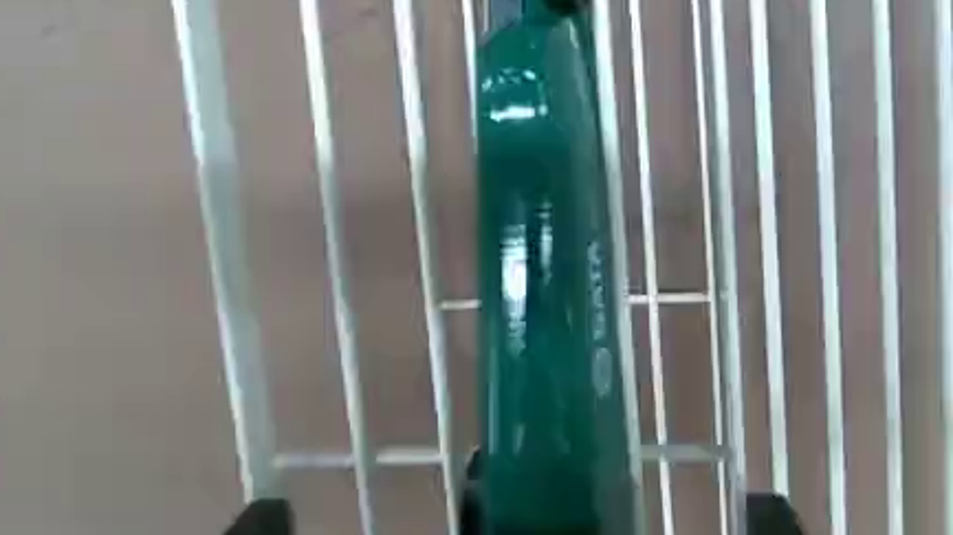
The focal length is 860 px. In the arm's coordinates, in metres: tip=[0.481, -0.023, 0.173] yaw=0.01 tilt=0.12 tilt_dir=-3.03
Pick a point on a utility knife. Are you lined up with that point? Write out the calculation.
Utility knife: pixel (538, 337)
Going straight down, the gripper lands at: (526, 509)
Gap right in the picture: about 0.003 m
Gap up in the picture: about 0.034 m
Picture right, in the arm's axes = (cos(yaw), sin(yaw)) = (cos(0.01), sin(0.01)) = (1.000, 0.010)
Picture up, in the arm's axes = (-sin(yaw), cos(yaw)) = (-0.010, 1.000)
Move = gap right * picture right + gap up * picture up = 0.003 * (1.000, 0.010) + 0.034 * (-0.010, 1.000) = (0.003, 0.034) m
Target = tip + move = (0.481, -0.023) + (0.003, 0.034) = (0.484, 0.011) m
Distance to move = sqrt(0.003^2 + 0.034^2) = 0.034 m
Lined up (within 0.02 m)? 0.034 >= 0.02, so no
